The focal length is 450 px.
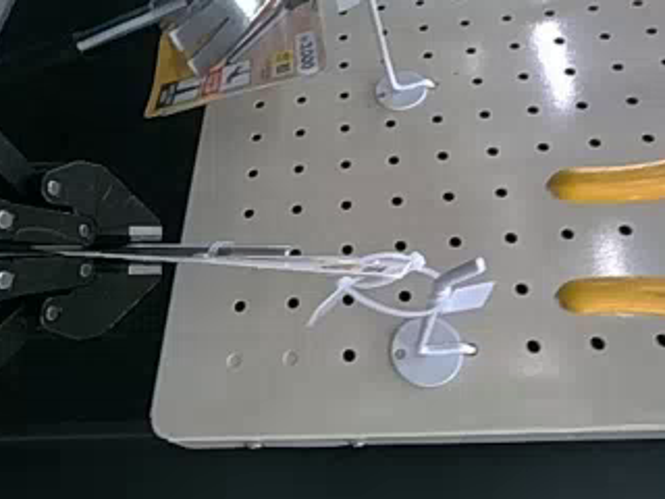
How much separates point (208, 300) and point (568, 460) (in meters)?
0.191

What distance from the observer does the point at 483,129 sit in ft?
0.889

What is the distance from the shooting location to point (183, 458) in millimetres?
222

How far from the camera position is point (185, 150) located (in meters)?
0.309

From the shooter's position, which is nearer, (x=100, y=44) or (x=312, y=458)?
(x=312, y=458)

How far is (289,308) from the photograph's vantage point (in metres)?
0.238

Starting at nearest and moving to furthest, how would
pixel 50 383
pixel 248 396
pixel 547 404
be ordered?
1. pixel 547 404
2. pixel 248 396
3. pixel 50 383

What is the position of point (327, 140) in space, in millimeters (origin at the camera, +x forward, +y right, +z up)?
(285, -3, 69)

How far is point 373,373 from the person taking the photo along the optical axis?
0.708 ft

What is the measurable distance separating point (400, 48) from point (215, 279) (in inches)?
8.00

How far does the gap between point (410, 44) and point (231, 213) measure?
0.173 m

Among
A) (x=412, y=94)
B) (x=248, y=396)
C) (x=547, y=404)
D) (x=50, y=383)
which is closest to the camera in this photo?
(x=547, y=404)

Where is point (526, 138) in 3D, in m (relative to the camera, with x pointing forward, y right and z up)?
(0.264, 0.115, 0.066)

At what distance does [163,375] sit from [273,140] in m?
0.155

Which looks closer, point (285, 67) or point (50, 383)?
point (285, 67)

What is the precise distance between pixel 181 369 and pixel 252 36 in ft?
0.566

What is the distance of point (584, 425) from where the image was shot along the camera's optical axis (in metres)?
0.192

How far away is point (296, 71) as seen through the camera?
0.666 ft

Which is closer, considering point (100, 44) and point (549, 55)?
point (100, 44)

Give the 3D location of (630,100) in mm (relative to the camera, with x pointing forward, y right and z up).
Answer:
(267, 181, 90)

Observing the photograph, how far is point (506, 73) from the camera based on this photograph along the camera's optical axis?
289 mm

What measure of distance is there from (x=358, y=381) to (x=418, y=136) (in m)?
0.151

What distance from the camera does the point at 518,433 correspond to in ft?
0.641
